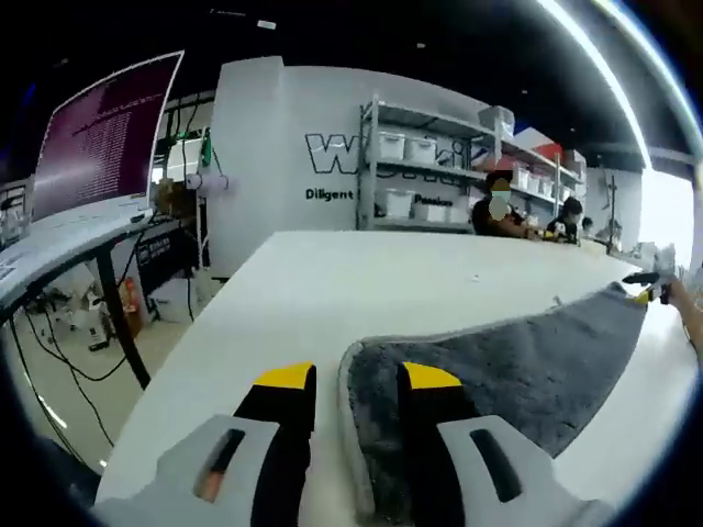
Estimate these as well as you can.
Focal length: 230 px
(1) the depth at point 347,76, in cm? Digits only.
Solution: 212.4
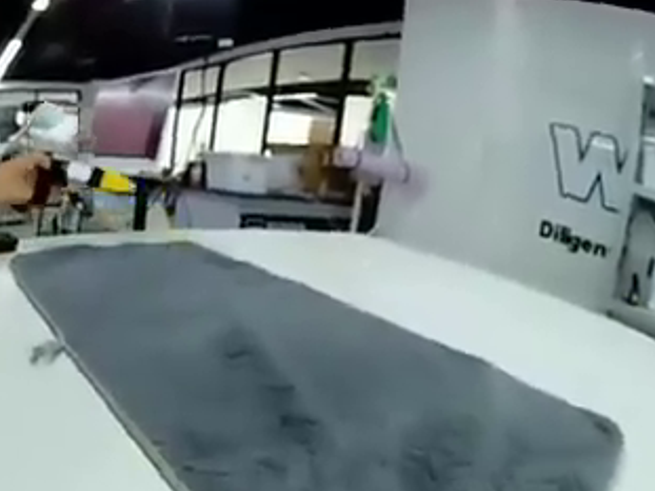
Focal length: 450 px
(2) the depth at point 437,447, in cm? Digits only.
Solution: 24.0
